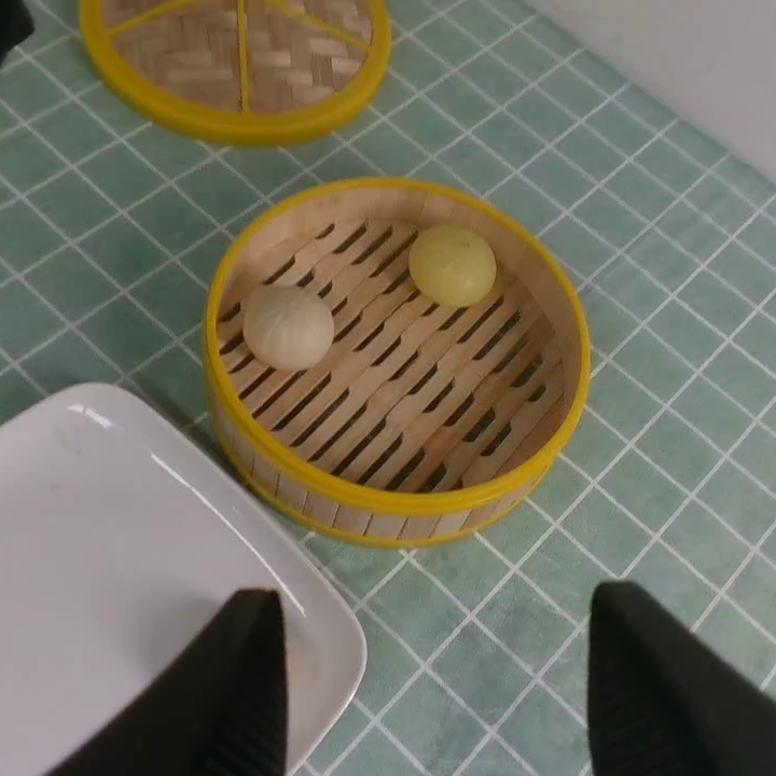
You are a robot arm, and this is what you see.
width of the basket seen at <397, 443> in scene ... 8.6 inches
